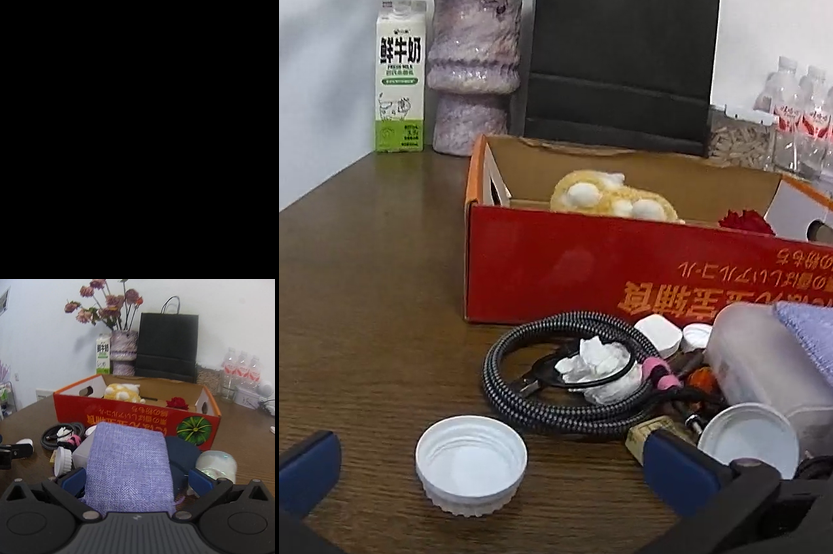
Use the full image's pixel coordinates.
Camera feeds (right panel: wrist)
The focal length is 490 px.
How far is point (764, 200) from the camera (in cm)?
46.3
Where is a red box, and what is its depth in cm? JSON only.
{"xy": [661, 276], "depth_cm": 26.2}
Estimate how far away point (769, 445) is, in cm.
16.0
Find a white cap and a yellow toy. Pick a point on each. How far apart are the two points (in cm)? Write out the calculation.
White cap: pixel (471, 473), depth ≈ 16.9 cm
Yellow toy: pixel (612, 197), depth ≈ 35.9 cm
Gap in the image plane ≈ 17.6 cm
Depth gap = 35.9 − 16.9 = 19.0 cm
Straight-line distance = √(gap in the image plane² + depth gap²) = √(17.6² + 19.0²) = 25.9 cm
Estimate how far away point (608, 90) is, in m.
0.60
